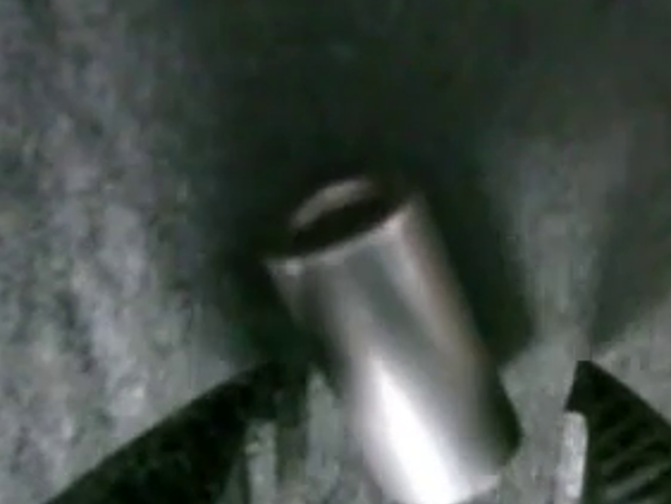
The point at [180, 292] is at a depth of 15 cm.
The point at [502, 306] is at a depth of 16 cm.
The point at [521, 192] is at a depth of 16 cm.
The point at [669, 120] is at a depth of 16 cm.
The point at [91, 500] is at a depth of 10 cm.
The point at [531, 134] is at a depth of 15 cm.
